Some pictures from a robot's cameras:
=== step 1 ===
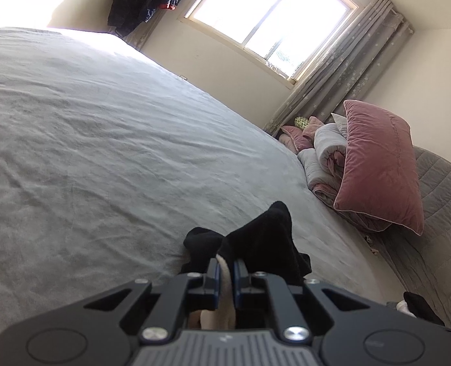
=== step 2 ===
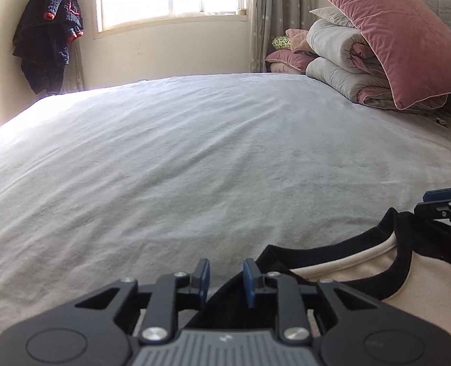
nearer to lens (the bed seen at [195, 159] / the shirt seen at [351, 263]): shirt
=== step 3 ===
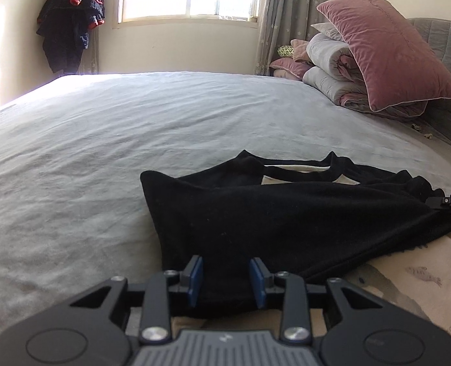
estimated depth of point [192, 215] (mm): 189
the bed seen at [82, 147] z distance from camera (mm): 338
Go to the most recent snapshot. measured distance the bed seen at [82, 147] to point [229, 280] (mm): 324
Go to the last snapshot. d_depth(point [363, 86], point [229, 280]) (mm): 657
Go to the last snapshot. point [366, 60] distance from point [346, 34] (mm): 173
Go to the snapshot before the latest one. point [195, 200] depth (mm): 250
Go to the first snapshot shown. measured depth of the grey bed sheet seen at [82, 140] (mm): 330
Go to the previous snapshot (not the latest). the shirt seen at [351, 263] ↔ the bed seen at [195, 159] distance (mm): 235
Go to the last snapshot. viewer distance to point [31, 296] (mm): 120
